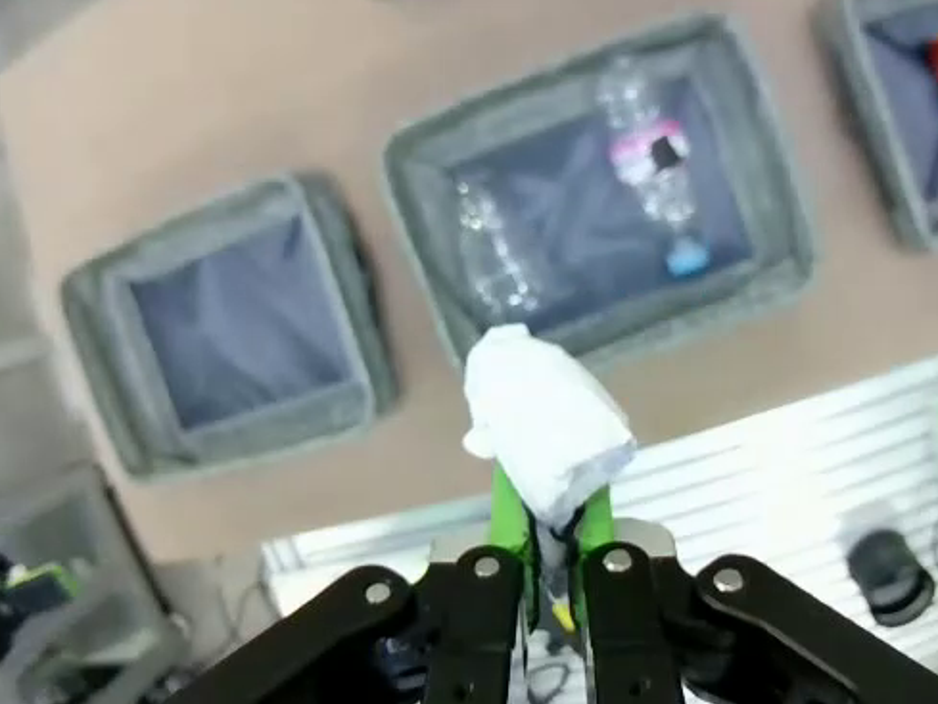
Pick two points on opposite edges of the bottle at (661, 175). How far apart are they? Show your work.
Actual size ≈ 16.9 cm
Opposite edges: (608, 68), (706, 265)
Apparent size = √((706 − 608)² + (265 − 68)²) = 220 px
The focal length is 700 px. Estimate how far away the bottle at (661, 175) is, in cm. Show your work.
Distance = focal length × actual size / apparent size = 700 × 16.9 / 220 = 53.8 cm
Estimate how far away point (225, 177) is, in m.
0.610
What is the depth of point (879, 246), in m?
0.541
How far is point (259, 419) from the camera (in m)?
0.638
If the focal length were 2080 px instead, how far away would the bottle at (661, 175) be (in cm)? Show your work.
Distance = focal length × actual size / apparent size = 2080 × 16.9 / 220 = 159.8 cm
